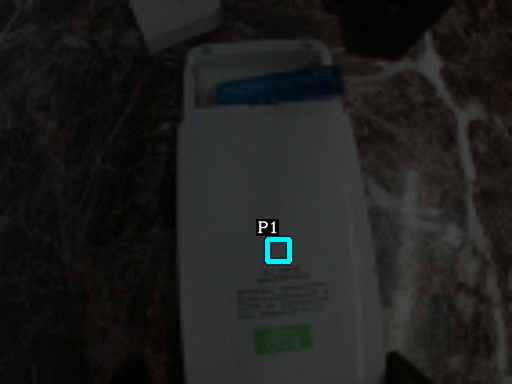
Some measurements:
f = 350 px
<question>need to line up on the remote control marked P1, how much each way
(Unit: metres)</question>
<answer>Getting the TCP in line with the remote control marked P1 takes 0.003 m right and 0.035 m up.</answer>
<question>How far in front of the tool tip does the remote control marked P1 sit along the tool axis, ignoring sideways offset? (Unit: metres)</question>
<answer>The forward offset of the remote control marked P1 from the gripper's fingertips along the tool axis is 0.015 m.</answer>
